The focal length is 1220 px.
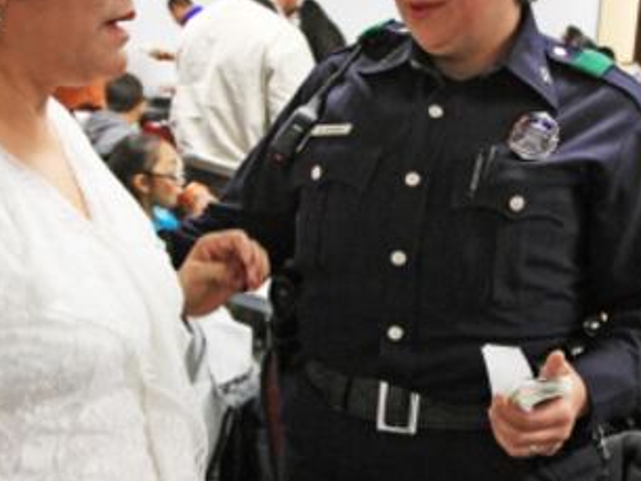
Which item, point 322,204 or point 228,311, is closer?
point 322,204

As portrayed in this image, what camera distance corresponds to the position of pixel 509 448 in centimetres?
146

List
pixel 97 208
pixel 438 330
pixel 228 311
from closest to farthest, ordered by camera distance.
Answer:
pixel 97 208, pixel 438 330, pixel 228 311

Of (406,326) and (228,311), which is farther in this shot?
(228,311)

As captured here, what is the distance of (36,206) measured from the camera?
1.12m

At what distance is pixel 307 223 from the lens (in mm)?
1754

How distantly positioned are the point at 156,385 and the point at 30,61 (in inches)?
12.7

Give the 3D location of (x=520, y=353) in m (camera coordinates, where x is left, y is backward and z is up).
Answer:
(-0.24, -1.46, -0.14)

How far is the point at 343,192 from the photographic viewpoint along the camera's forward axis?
1707 mm

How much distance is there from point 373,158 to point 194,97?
2576 millimetres

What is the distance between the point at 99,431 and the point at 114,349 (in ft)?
0.25

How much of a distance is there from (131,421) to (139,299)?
0.12 metres

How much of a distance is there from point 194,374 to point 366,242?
1071mm

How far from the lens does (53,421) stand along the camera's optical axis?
1099mm

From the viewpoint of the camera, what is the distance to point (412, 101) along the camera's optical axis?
5.61ft

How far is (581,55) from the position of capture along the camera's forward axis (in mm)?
1704

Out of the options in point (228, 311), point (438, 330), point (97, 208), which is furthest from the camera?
point (228, 311)

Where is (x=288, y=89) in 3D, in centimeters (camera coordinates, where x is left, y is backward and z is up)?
(10, -406, 49)

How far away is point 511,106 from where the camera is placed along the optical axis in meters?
1.64

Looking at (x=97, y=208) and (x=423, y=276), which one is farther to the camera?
(x=423, y=276)

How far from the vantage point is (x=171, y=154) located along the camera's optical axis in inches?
136

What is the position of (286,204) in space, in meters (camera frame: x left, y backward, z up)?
(0.05, -1.87, 0.05)

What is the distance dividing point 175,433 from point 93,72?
1.18ft
